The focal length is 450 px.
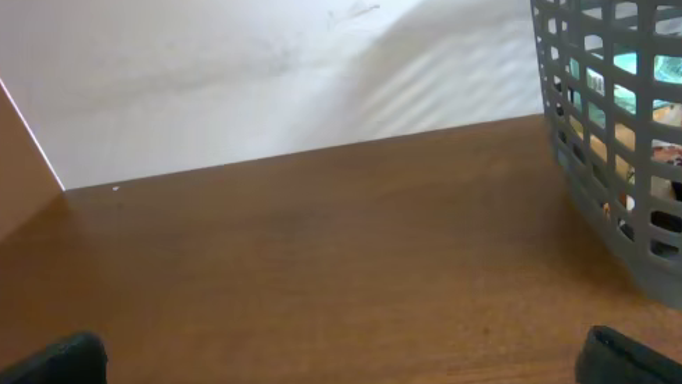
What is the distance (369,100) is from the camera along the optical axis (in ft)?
1.987

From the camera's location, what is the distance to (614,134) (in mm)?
268

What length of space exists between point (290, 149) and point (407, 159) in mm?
180

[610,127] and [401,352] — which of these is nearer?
[610,127]

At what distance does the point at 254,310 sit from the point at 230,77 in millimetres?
347

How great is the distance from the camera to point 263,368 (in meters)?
0.322

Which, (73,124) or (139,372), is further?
(73,124)

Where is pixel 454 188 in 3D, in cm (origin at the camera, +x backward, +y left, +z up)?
(-47.5, -12.0, 0.4)

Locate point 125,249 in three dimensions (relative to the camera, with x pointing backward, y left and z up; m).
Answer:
(-0.517, 0.242, -0.065)

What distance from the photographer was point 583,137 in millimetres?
319

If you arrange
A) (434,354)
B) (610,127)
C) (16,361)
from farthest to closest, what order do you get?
(16,361), (434,354), (610,127)

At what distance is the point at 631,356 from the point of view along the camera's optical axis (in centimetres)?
7.5

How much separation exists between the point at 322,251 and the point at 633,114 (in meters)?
0.279

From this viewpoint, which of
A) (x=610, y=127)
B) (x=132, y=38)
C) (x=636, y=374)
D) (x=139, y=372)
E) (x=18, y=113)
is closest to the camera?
(x=636, y=374)

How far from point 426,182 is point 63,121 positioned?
52.6cm

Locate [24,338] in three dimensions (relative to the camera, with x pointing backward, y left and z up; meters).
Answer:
(-0.416, 0.286, -0.133)

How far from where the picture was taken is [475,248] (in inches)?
15.01

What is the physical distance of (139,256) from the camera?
498 millimetres

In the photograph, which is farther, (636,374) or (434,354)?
(434,354)

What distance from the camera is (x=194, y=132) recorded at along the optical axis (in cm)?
65.0

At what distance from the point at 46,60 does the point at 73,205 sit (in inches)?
7.98

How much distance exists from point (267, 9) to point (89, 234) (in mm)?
358

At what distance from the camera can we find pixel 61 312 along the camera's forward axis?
439mm
